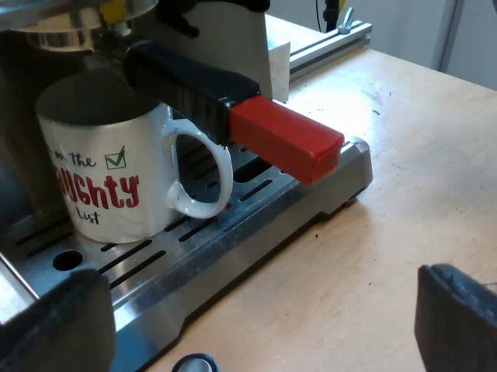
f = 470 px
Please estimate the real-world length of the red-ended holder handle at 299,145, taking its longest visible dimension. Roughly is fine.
The physical length of the red-ended holder handle at 299,145 comes to roughly 48 millimeters.

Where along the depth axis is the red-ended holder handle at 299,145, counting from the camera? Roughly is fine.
Measured from the camera, the red-ended holder handle at 299,145 is 176 millimeters away.

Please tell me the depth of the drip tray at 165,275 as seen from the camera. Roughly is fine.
The distance between the lens and the drip tray at 165,275 is 308 millimeters.

